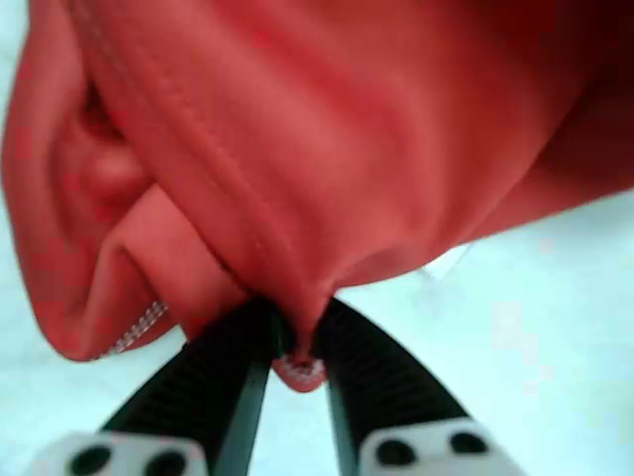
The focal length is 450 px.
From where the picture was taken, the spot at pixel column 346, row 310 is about 11.8 cm away.
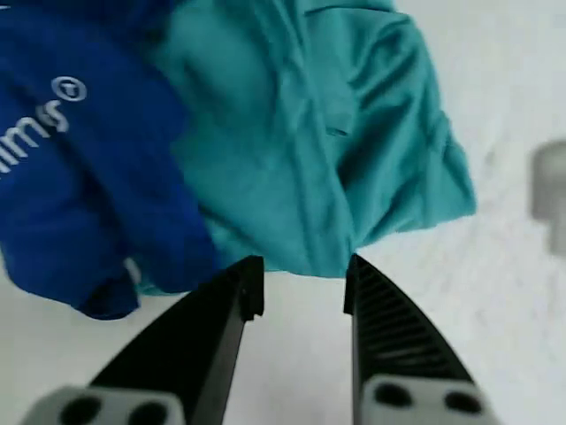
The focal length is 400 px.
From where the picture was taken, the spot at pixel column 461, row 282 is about 21.8 cm away.
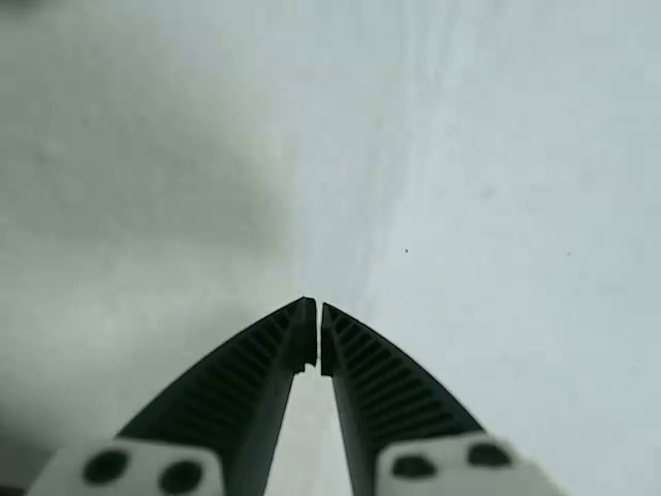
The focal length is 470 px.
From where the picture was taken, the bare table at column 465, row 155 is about 14.8 cm away.
